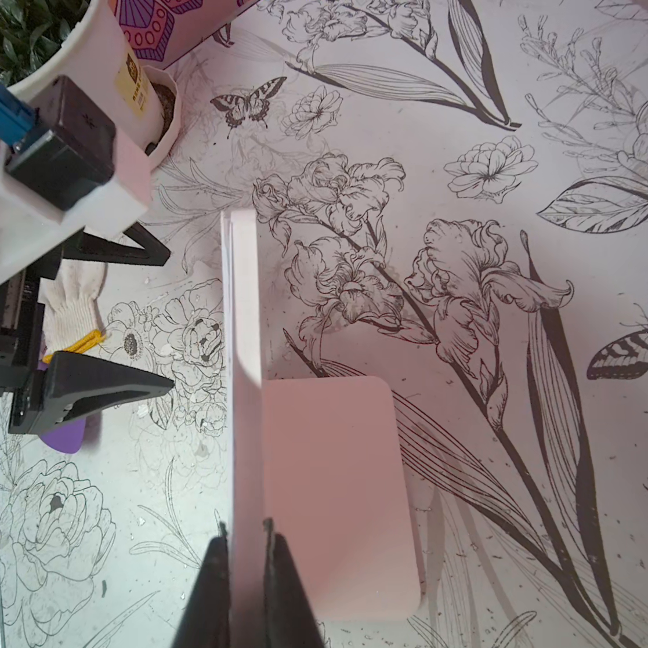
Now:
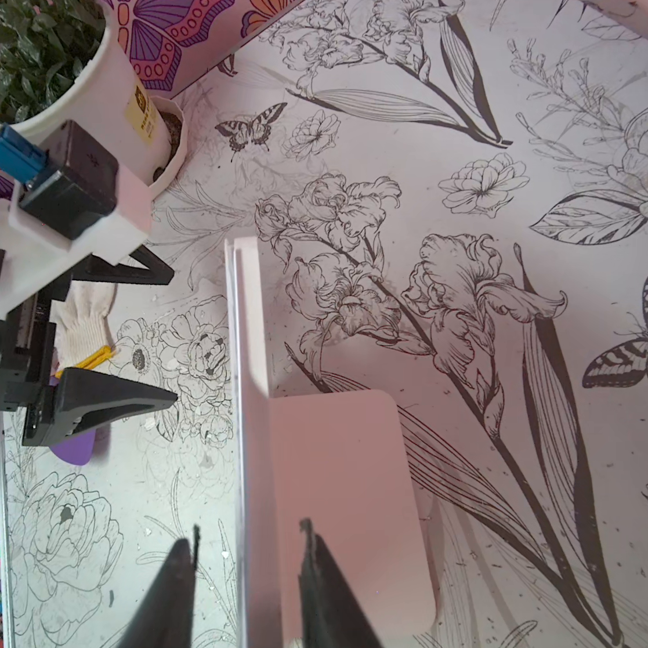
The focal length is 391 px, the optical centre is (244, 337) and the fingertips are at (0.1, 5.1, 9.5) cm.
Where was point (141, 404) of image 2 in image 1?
[135, 391]
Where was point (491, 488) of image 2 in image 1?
[492, 480]
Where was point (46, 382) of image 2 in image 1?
[34, 367]
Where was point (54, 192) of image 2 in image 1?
[45, 156]
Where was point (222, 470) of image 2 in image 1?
[218, 459]
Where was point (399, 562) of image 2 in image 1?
[385, 554]
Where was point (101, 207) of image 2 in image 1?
[97, 175]
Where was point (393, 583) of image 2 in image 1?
[376, 574]
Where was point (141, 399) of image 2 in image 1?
[135, 386]
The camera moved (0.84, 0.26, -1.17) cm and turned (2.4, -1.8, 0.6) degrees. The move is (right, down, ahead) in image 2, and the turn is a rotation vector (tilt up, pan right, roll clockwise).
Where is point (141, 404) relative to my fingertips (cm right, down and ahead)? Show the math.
Same point in image 1: (135, 391)
Lens distortion: small
With the camera's turn undone = (135, 391) rotated by (-2.4, 1.8, -0.6) degrees = (148, 408)
Shift in x = 148 - 141 = 7 px, too small to triangulate
Depth by eye ≈ 23.8 cm
Right of the camera ≈ -6.3 cm
Down from the camera ≈ 3.8 cm
From the fingertips = (right, down, depth) - fingertips = (-6.3, 3.8, 23.8) - (0.1, 5.1, 9.5) = (-6.4, -1.3, 14.3) cm
Is that point where the fingertips would close? no
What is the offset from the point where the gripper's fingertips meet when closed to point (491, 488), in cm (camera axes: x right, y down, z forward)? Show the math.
Same point in image 1: (492, 480)
Lens distortion: small
With the camera's turn undone = (492, 480) rotated by (-2.4, 1.8, -0.6) degrees = (516, 499)
Shift in x = 516 - 491 = 25 px
Pixels from centre = 516 - 244 = 272 px
Depth = (focal length × move right - pixels from centre × move ahead) / shift = (391 × 0.84 - 272 × (-1.17)) / 25 = (328.44 - (-318.24)) / 25 = 646.68 / 25 = 25.9 cm
Right of the camera ≈ 16.4 cm
Down from the camera ≈ 9.3 cm
From the fingertips = (right, down, depth) - fingertips = (16.4, 9.3, 25.9) - (0.1, 5.1, 9.5) = (16.3, 4.2, 16.4) cm
Is that point where the fingertips would close? no
